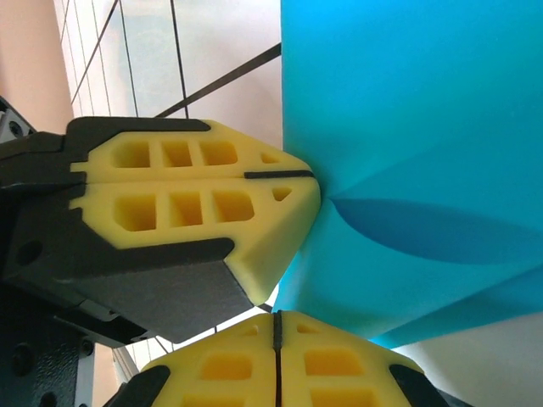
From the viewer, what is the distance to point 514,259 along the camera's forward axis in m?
0.066

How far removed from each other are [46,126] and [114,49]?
0.409 metres

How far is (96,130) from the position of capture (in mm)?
95

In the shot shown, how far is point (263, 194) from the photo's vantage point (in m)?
0.091

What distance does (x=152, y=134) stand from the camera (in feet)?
0.323

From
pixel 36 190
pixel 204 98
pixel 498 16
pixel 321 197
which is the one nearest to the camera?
pixel 498 16

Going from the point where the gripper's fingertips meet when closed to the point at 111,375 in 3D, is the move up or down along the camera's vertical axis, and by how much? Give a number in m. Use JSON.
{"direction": "down", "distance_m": 0.309}

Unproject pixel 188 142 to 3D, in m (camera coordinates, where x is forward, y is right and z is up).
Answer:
(0.099, -0.024, 0.019)

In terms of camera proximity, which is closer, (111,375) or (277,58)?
(277,58)

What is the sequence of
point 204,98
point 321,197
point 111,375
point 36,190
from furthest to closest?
1. point 111,375
2. point 204,98
3. point 321,197
4. point 36,190

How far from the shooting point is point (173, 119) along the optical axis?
104 mm

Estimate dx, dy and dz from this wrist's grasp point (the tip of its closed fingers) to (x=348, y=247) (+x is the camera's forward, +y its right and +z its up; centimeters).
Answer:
(0.4, 2.0, 2.3)

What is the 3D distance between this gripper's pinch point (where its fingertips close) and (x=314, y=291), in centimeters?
2.2

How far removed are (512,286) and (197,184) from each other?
75mm

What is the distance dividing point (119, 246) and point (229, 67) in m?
0.097

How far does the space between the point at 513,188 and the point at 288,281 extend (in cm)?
7.9

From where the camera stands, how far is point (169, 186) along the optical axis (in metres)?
0.087

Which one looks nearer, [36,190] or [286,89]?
[36,190]

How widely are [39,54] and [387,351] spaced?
2.429ft

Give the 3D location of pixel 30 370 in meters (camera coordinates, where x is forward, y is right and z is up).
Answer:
(0.075, -0.055, -0.037)

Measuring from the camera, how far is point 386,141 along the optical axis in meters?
0.085

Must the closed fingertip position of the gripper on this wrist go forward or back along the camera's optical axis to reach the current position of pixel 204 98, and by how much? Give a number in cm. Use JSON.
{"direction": "forward", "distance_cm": 7.0}

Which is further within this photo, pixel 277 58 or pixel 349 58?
pixel 277 58

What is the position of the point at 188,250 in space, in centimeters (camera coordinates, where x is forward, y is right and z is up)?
(7.4, -1.8, -1.0)

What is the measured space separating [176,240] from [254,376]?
0.108ft

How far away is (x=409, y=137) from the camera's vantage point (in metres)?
0.080

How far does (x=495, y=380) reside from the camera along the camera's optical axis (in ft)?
0.238
